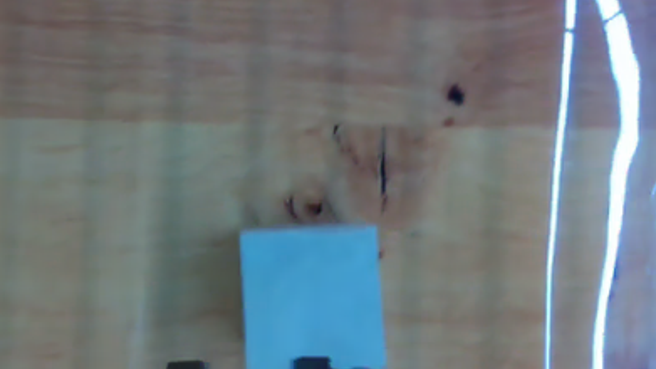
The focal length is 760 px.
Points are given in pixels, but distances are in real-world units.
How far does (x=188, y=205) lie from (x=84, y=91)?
7.7cm

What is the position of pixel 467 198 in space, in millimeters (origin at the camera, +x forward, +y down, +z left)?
(391, 7, -70)

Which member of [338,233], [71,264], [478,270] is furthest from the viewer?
[478,270]

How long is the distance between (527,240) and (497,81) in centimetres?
8.2

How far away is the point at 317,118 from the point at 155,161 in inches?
3.34

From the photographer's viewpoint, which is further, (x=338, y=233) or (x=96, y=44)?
(x=96, y=44)

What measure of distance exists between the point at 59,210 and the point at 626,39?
0.299 m

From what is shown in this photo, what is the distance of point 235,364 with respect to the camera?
375 mm

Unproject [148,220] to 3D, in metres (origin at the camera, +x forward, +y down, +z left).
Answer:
(0.371, 0.018, 0.089)

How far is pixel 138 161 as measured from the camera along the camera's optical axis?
370 mm

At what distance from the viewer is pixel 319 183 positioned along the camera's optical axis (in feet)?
1.254

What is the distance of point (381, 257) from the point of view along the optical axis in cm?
38.6

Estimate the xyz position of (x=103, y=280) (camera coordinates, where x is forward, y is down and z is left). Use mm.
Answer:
(367, 48, 111)

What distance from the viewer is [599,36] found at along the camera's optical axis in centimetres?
40.1

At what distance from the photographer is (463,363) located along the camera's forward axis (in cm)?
39.0

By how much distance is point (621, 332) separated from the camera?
0.400 m

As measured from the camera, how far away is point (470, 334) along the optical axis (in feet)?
1.282

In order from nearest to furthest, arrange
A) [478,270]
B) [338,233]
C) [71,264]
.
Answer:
[338,233]
[71,264]
[478,270]

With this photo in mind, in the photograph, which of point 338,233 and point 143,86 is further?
point 143,86

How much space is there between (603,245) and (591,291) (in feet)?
0.077

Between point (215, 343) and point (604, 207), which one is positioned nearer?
point (215, 343)

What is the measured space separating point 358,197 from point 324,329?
0.286 ft

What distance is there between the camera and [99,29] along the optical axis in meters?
0.369
